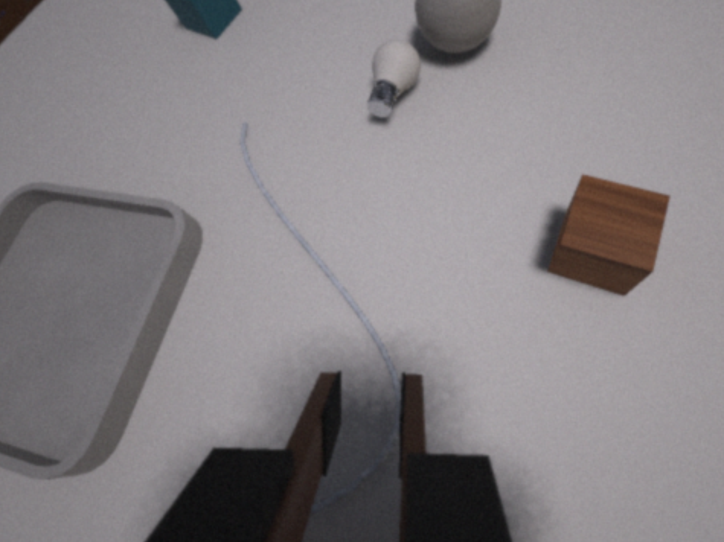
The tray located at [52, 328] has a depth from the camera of 285 millimeters.
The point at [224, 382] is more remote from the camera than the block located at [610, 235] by 66 millimeters.
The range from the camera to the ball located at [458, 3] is 240 millimeters.
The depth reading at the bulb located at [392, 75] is 261 millimeters.
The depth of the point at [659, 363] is 195 millimeters.
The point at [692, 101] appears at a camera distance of 232 millimeters.
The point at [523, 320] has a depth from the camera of 217 millimeters.
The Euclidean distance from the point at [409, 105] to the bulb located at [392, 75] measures 27 millimeters.
